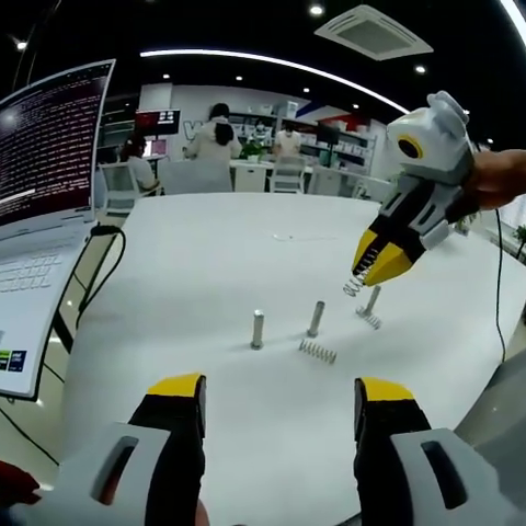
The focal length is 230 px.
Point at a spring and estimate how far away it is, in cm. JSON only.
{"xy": [308, 347], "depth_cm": 30.5}
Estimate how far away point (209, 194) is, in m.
1.04
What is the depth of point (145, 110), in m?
3.76
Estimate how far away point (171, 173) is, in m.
1.05
